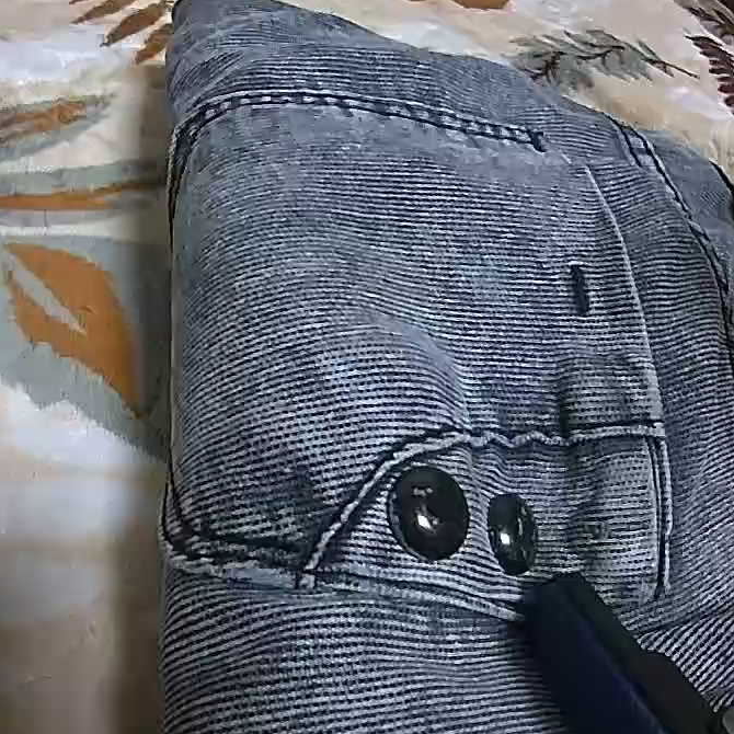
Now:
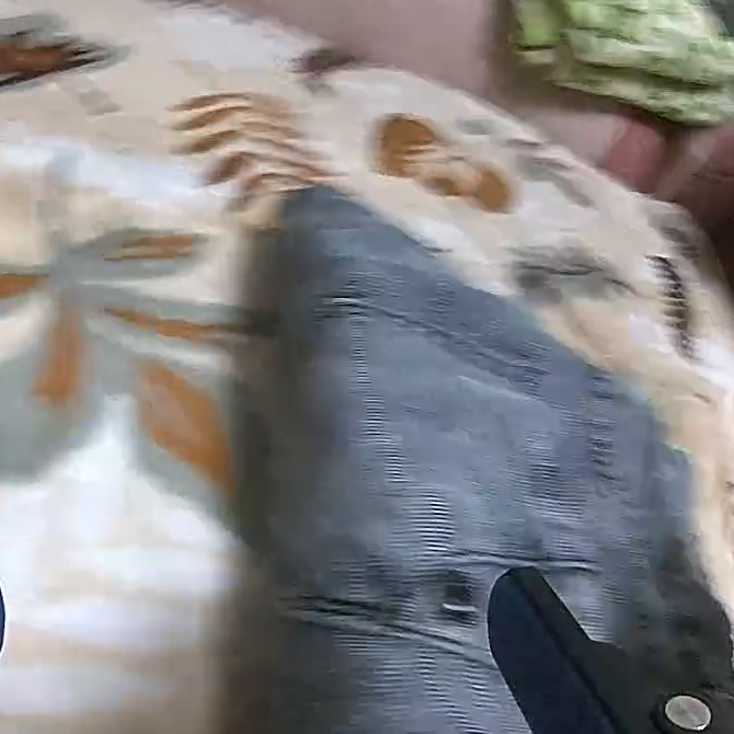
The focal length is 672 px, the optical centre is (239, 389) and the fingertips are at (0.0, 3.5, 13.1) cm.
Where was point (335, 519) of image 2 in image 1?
[226, 406]
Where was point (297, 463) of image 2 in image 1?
[182, 332]
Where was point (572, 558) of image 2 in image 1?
[618, 419]
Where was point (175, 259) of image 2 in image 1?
[61, 127]
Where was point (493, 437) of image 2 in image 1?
[475, 238]
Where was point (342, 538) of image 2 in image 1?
[239, 434]
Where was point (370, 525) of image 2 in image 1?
[280, 407]
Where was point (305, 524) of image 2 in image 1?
[185, 420]
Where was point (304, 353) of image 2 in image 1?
[181, 181]
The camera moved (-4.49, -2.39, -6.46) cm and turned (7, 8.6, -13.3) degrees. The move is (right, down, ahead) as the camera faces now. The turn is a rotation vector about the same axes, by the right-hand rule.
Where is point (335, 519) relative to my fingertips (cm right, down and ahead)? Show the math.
In image 1: (226, 406)
Lens distortion: small
Without the rotation = (226, 406) rotated by (-7, -8.6, 13.3) degrees = (111, 474)
Parallax in x = 111 − 335 = -224 px
Pixels from centre = 111 − 239 = -128 px
Depth = (focal length × move right − pixels from centre × move ahead) ÷ parallax = (672 × (-4.49) − (-128) × (-6.46)) ÷ (-224) = (-3017.28 − 826.88) ÷ (-224) = -3844.16 ÷ (-224) = 17.2 cm
Right of the camera = (x − centre x) × depth ÷ focal length = (335 − 239) × 17.2 ÷ 672 = 2.5 cm
Down from the camera = (y − centre y) × depth ÷ focal length = (519 − 389) × 17.2 ÷ 672 = 3.3 cm
From the fingertips = (right, down, depth) − fingertips = (2.5, 3.3, 17.2) − (0.0, 3.5, 13.1) = (2.5, -0.2, 4.1) cm
Between the fingers? no
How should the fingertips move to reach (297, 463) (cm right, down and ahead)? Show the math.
In image 1: (182, 332)
Lens distortion: small
Without the rotation = (182, 332) rotated by (-7, -8.6, 13.3) degrees = (85, 390)
Parallax in x = 85 − 297 = -212 px
Pixels from centre = 85 − 239 = -154 px
Depth = (focal length × move right − pixels from centre × move ahead) ÷ parallax = (672 × (-4.49) − (-154) × (-6.46)) ÷ (-212) = (-3017.28 − 994.84) ÷ (-212) = -4012.12 ÷ (-212) = 18.9 cm
Right of the camera = (x − centre x) × depth ÷ focal length = (297 − 239) × 18.9 ÷ 672 = 1.6 cm
Down from the camera = (y − centre y) × depth ÷ focal length = (463 − 389) × 18.9 ÷ 672 = 2.1 cm
From the fingertips = (right, down, depth) − fingertips = (1.6, 2.1, 18.9) − (0.0, 3.5, 13.1) = (1.6, -1.4, 5.8) cm
Between the fingers? no
